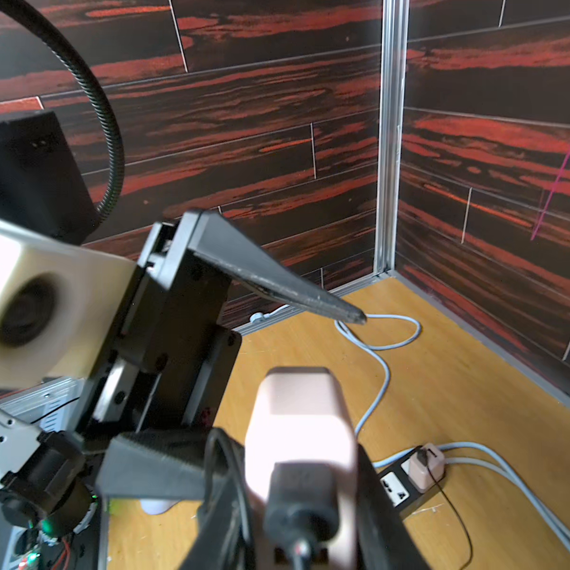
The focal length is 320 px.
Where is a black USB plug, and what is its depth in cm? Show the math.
Position in the image: (301, 503)
Opposite edges: (264, 515), (339, 516)
Size in pixels = sqrt((339 - 264)^2 + (516 - 515)^2) = 75 px
Physical size: about 1.4 cm
Depth = focal length * physical size / size in pixels = 320 * 1.4 / 75 = 6.0 cm
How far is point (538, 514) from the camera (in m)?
0.40
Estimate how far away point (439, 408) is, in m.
0.54
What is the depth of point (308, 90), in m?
0.63
